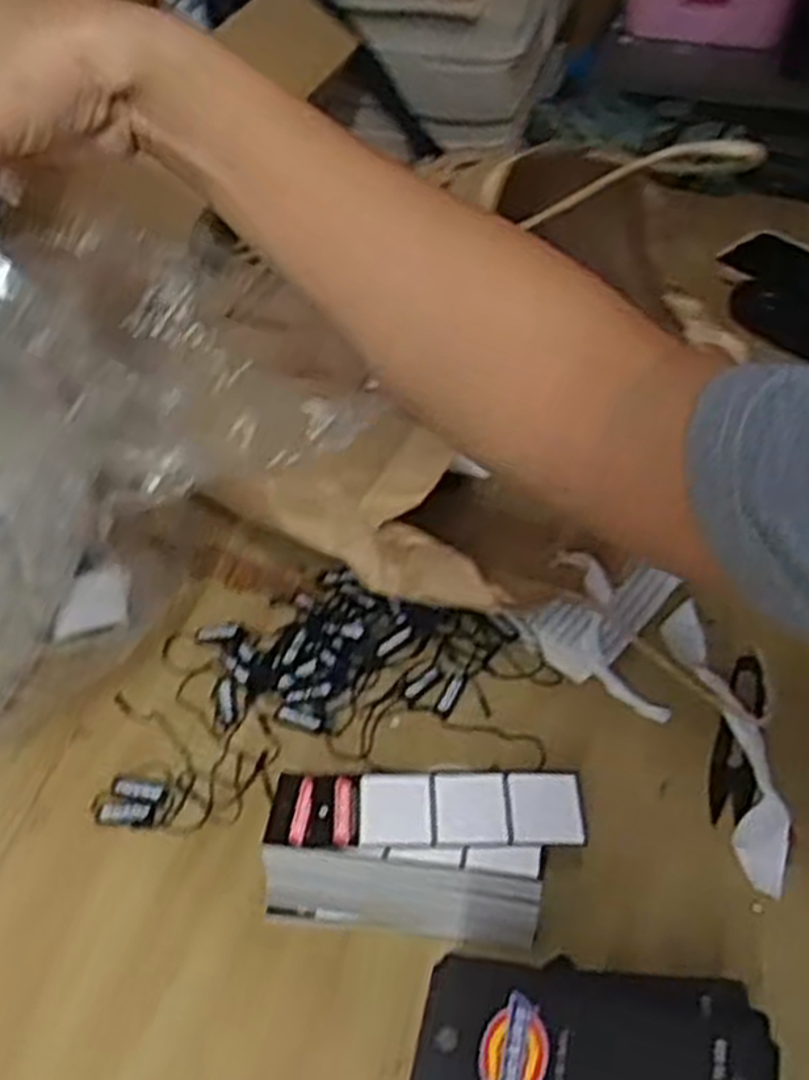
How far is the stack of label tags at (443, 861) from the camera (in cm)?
46.9
